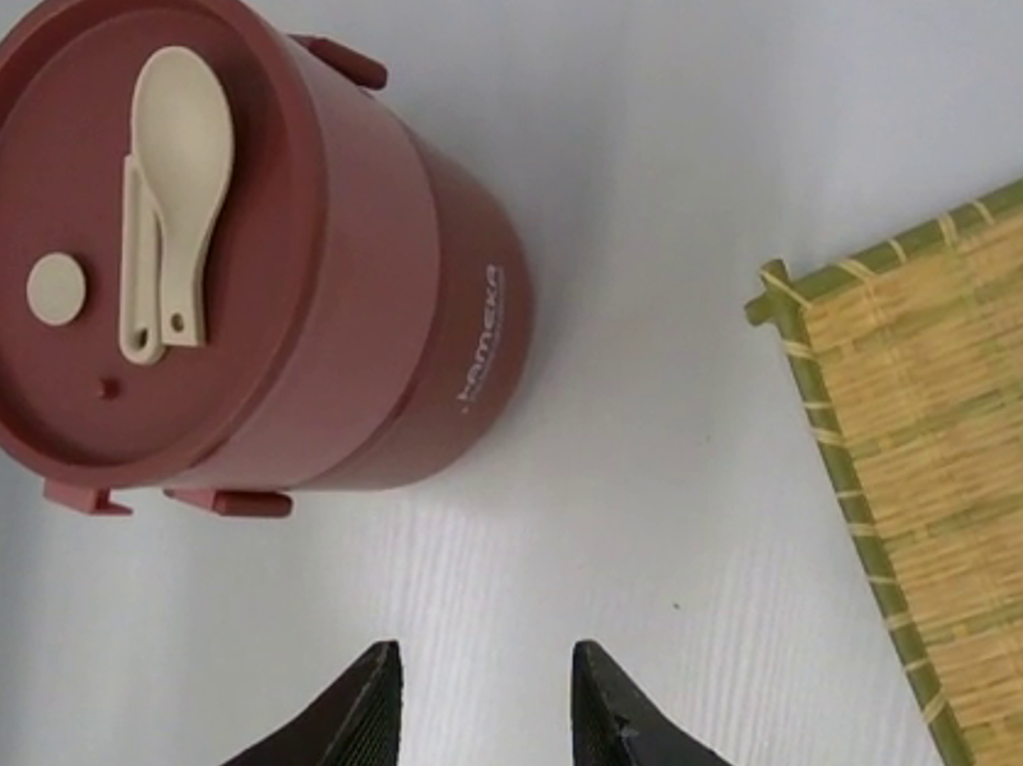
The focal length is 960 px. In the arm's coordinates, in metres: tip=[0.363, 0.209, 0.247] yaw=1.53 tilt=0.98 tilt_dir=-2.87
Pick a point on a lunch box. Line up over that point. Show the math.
Lunch box: pixel (360, 346)
Going straight down, the gripper lands at: (739, 602)
Gap right in the image ≈ -0.083 m
Gap up in the image ≈ 0.076 m
Image right, in the arm's axes = (cos(yaw), sin(yaw)) = (cos(1.53), sin(1.53)) = (0.041, 0.999)
Image up, in the arm's axes = (-sin(yaw), cos(yaw)) = (-0.999, 0.041)
Move = gap right × image right + gap up × image up = -0.083 × (0.041, 0.999) + 0.076 × (-0.999, 0.041) = (-0.079, -0.080) m
Target = tip + move = (0.363, 0.209) + (-0.079, -0.080) = (0.284, 0.129) m
Distance to move = √((-0.079)² + (-0.080)²) = 0.112 m
Lined up to begin with (within 0.02 m)? 0.112 ≥ 0.02, so no
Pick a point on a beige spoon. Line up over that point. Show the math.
Beige spoon: pixel (182, 162)
Going straight down, the gripper lands at: (739, 602)
Gap right in the image ≈ -0.117 m
Gap up in the image ≈ 0.119 m
Image right, in the arm's axes = (cos(yaw), sin(yaw)) = (cos(1.53), sin(1.53)) = (0.041, 0.999)
Image up, in the arm's axes = (-sin(yaw), cos(yaw)) = (-0.999, 0.041)
Move = gap right × image right + gap up × image up = -0.117 × (0.041, 0.999) + 0.119 × (-0.999, 0.041) = (-0.124, -0.112) m
Target = tip + move = (0.363, 0.209) + (-0.124, -0.112) = (0.239, 0.097) m
Distance to move = √((-0.124)² + (-0.112)²) = 0.167 m
Lined up to begin with (within 0.02 m)? 0.167 ≥ 0.02, so no
